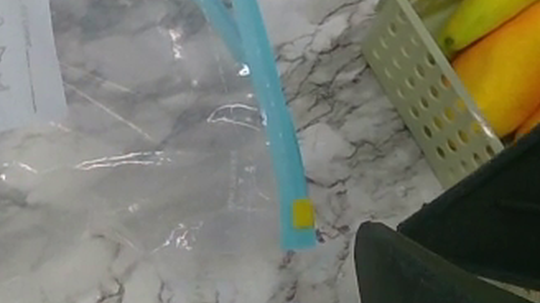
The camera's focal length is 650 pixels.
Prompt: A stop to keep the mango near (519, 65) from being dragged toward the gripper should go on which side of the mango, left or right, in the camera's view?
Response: left

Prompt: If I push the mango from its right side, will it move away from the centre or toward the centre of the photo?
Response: toward the centre

